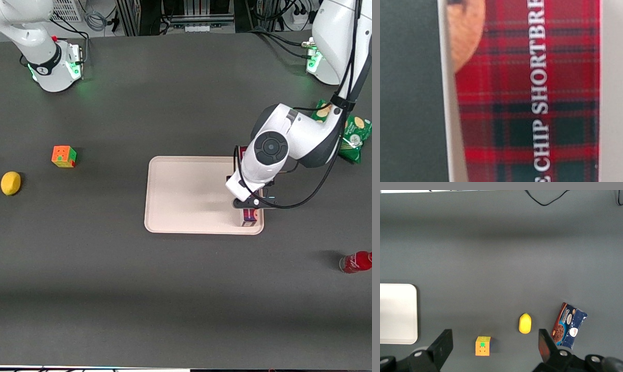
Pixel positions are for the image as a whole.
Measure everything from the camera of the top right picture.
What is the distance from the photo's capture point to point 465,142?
106 millimetres

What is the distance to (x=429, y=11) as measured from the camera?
8.34 inches

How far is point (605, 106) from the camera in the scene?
0.202 metres

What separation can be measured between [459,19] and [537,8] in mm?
20

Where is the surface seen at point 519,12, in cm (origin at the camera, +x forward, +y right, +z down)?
(9.6, 0.5, -2.0)

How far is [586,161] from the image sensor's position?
0.331 feet

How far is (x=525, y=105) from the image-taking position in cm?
10.0

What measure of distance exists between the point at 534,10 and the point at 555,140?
36 millimetres

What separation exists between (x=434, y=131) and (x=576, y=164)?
137 millimetres

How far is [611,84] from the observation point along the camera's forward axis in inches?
7.85

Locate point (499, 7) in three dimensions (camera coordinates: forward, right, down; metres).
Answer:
(0.096, 0.000, -0.021)

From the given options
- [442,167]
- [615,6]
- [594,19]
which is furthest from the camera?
[442,167]

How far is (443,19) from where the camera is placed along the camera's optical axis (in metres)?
0.210

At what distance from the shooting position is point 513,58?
0.322 feet

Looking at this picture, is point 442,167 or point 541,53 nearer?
point 541,53

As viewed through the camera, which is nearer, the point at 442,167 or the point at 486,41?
the point at 486,41
